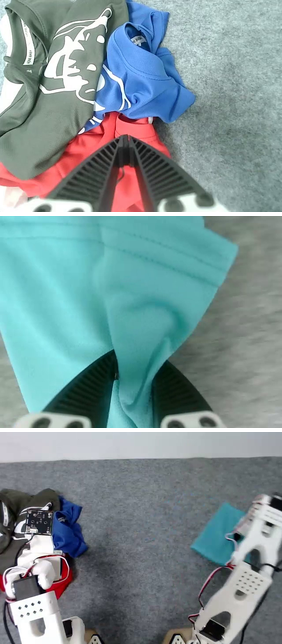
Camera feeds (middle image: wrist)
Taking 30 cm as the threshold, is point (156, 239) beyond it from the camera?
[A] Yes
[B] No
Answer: [B]
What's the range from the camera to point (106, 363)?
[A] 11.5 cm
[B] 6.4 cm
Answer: [A]
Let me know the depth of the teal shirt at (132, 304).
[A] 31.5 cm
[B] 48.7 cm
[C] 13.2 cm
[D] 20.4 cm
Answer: [C]
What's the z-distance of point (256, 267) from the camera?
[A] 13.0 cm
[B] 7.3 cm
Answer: [A]
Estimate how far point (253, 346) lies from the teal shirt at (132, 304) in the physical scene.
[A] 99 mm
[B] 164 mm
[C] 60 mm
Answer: [A]
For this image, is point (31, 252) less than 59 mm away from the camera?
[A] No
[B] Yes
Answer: [A]
